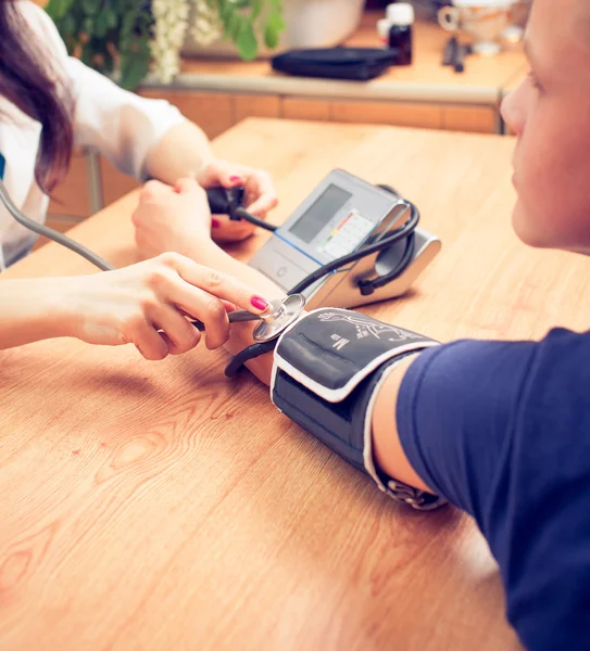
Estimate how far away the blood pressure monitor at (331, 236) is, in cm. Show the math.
Edge pixels: (402, 200), (308, 308)
Actual span ~ 17.4 cm
Span in pixels = sqrt((402 - 308)**2 + (308 - 200)**2) = 143 px
Focal length ~ 770 px
Distance = focal length * actual span / span in pixels = 770 * 17.4 / 143 = 93.7 cm
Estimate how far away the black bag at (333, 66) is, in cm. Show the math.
Edge pixels: (271, 58), (392, 65)
Actual span ~ 27.8 cm
Span in pixels = sqrt((392 - 271)**2 + (65 - 58)**2) = 121 px
Distance = focal length * actual span / span in pixels = 770 * 27.8 / 121 = 176.9 cm
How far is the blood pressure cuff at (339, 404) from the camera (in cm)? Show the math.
Edge pixels: (301, 316), (442, 503)
Actual span ~ 20.3 cm
Span in pixels = sqrt((442 - 301)**2 + (503 - 316)**2) = 234 px
Distance = focal length * actual span / span in pixels = 770 * 20.3 / 234 = 66.8 cm
